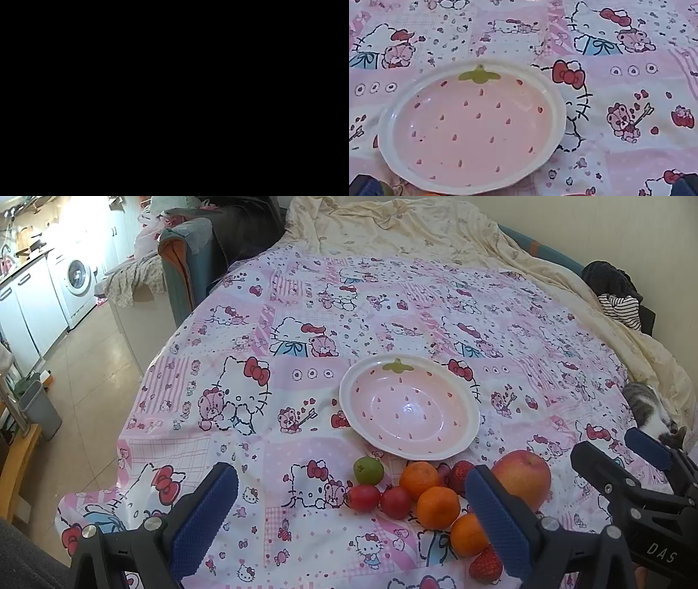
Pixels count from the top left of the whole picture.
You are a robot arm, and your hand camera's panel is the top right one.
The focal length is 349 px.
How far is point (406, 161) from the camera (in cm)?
33.1
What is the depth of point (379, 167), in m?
0.322
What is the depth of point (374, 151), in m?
0.341
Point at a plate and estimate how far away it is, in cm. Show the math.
Location: (474, 133)
Opposite edges: (378, 148), (565, 105)
Span in the image = √((565 - 378)² + (148 - 105)²) = 192 px
Real span ≈ 20.0 cm
Depth = focal length · real span / span in the image = 349 · 20.0 / 192 = 36.4 cm
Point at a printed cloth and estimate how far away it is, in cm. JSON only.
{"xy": [654, 54], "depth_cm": 42.5}
